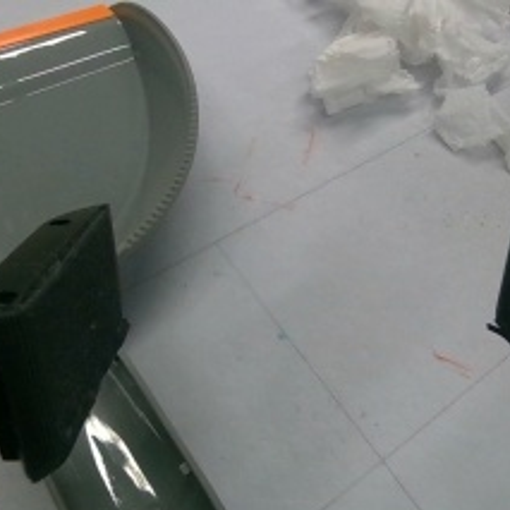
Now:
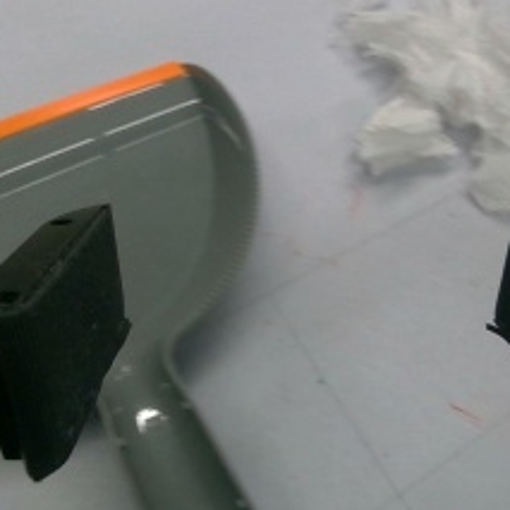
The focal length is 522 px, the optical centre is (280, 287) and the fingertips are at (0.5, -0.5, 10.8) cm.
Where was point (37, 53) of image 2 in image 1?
out of view
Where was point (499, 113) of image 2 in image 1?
[461, 46]
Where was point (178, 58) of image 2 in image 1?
[108, 2]
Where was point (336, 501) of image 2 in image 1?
[308, 473]
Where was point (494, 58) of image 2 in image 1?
out of view
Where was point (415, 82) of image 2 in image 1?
[369, 8]
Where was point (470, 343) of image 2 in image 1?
[449, 287]
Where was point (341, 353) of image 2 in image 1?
[303, 303]
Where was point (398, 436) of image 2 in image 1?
[377, 393]
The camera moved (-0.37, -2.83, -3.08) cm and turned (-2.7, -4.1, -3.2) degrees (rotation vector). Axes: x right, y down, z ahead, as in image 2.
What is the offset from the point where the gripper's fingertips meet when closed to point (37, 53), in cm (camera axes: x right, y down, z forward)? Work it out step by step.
Same point in image 1: out of view, so can't triangulate
Estimated depth ≈ 26.0 cm
Right of the camera ≈ -12.3 cm
Down from the camera ≈ -11.8 cm
Offset = (right, down, depth) − fingertips = (-12.3, -11.8, 26.0) − (0.5, -0.5, 10.8) = (-12.8, -11.3, 15.2) cm
Between the fingers? no
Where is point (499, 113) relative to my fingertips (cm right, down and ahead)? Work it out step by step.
Same point in image 1: (461, 46)
Lens distortion: small
Corrected for the turn = (461, 46) rotated by (2.7, 4.1, 3.2) degrees = (524, 20)
Disparity in y = 20 − 113 = -93 px
Pixels from centre = 20 − 287 = -267 px
Depth = (focal length × move down − pixels from centre × move ahead) / disparity = (522 × (-2.83) − (-267) × (-3.08)) / (-93) = (-1477.26 − 822.36) / (-93) = -2299.62 / (-93) = 24.7 cm
Right of the camera = (x − centre x) × depth / focal length = (499 − 280) × 24.7 / 522 = 10.4 cm
Down from the camera = (y − centre y) × depth / focal length = (113 − 287) × 24.7 / 522 = -8.2 cm
Offset = (right, down, depth) − fingertips = (10.4, -8.2, 24.7) − (0.5, -0.5, 10.8) = (9.9, -7.7, 13.9) cm
Between the fingers? no
